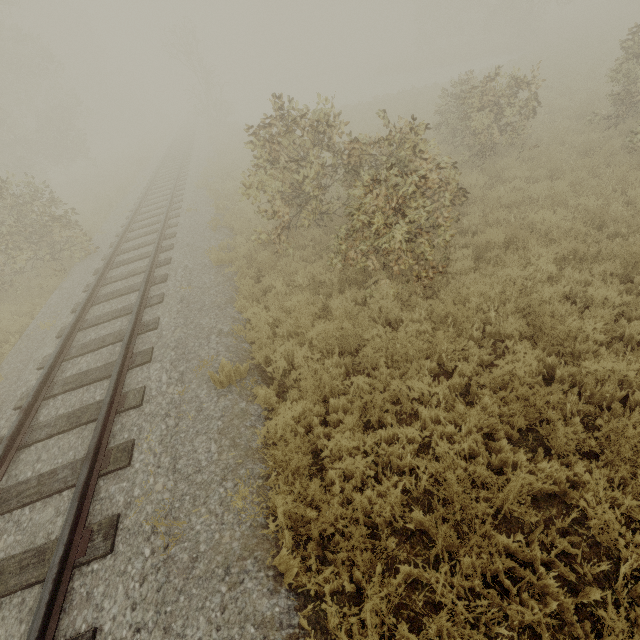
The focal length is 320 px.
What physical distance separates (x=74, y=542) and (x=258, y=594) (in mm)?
2237

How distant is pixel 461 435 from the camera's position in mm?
4098

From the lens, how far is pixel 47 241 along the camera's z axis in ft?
39.1

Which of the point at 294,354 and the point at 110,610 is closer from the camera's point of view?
the point at 110,610

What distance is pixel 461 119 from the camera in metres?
11.2

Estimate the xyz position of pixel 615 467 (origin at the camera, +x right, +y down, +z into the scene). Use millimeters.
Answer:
(3315, 1655, 3590)

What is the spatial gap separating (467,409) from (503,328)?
1.77m

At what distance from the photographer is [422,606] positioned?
3.18 meters

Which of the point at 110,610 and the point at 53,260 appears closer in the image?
the point at 110,610

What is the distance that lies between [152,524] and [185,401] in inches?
72.0

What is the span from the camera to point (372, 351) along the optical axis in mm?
5383

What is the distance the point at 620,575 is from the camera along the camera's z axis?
9.39 ft

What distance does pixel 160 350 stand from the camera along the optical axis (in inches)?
242

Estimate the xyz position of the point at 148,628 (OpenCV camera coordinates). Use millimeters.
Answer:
(-1629, 2930, 3039)

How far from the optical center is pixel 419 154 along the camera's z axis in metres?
7.38

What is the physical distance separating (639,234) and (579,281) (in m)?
2.24

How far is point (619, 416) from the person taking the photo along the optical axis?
386cm

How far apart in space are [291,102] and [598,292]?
24.9ft

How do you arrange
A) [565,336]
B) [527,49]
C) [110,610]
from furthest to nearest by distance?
[527,49], [565,336], [110,610]

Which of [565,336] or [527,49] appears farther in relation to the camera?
[527,49]

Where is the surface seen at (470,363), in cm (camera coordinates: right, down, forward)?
(229, 66, 488)

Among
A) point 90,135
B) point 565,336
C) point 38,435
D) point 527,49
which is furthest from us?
point 90,135

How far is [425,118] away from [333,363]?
16.6 metres
